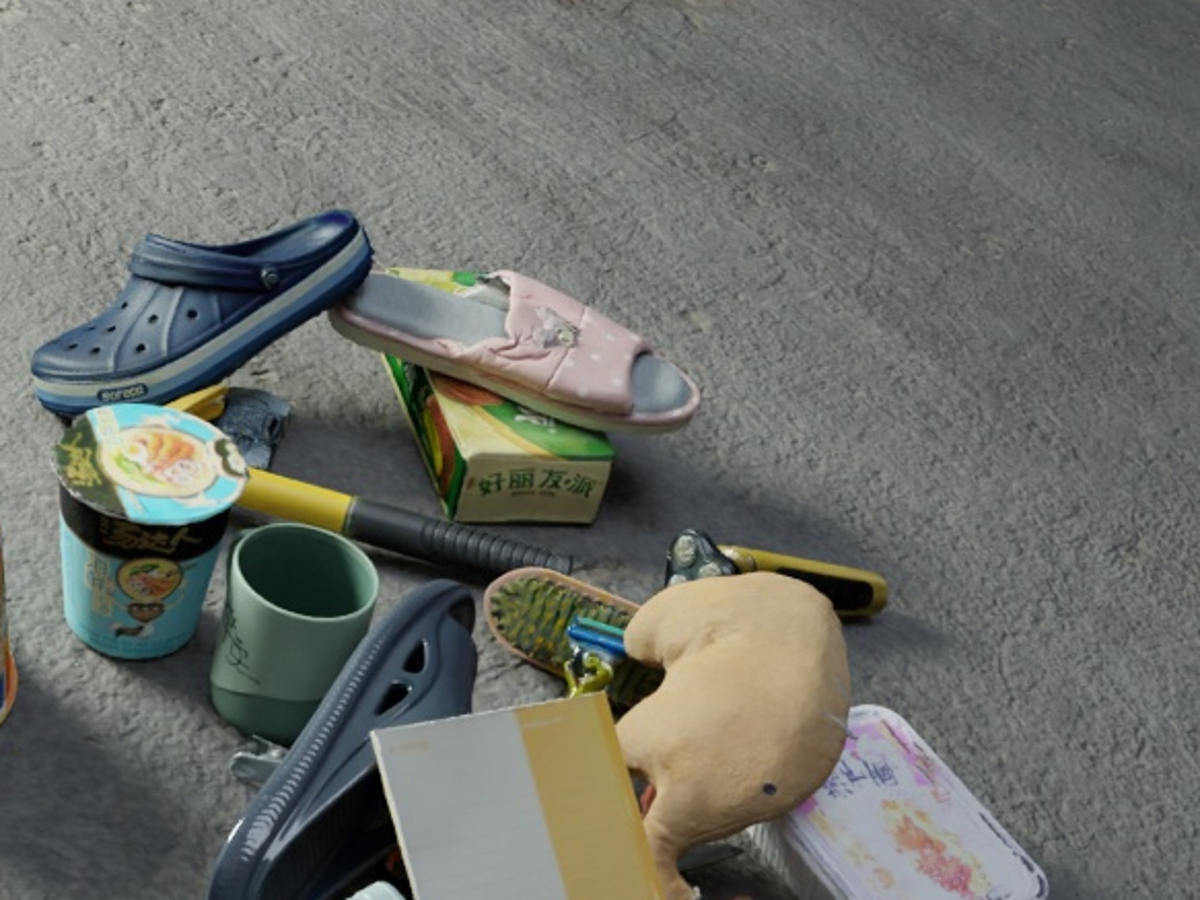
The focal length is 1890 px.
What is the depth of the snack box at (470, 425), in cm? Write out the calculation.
Edges: (443, 270), (546, 524)
Physical size parallel to the image plane: about 20.0 cm
Apparent size = sqrt((546 - 443)^2 + (524 - 270)^2) = 274 px
Depth = focal length * physical size / apparent size = 1890 * 20.0 / 274 = 138.0 cm
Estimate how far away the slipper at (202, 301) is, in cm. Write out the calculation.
Edges: (47, 410), (348, 212)
Physical size parallel to the image plane: about 24.1 cm
Apparent size = sqrt((348 - 47)^2 + (410 - 212)^2) = 360 px
Depth = focal length * physical size / apparent size = 1890 * 24.1 / 360 = 126.5 cm
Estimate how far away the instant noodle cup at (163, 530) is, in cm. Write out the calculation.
Edges: (151, 404), (151, 659)
Physical size parallel to the image plane: about 14.9 cm
Apparent size = 659 - 404 = 255 px
Depth = focal length * physical size / apparent size = 1890 * 14.9 / 255 = 110.4 cm
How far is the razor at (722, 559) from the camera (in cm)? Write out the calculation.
Edges: (666, 556), (888, 599)
Physical size parallel to the image plane: about 15.6 cm
Apparent size = sqrt((888 - 666)^2 + (599 - 556)^2) = 226 px
Depth = focal length * physical size / apparent size = 1890 * 15.6 / 226 = 130.5 cm
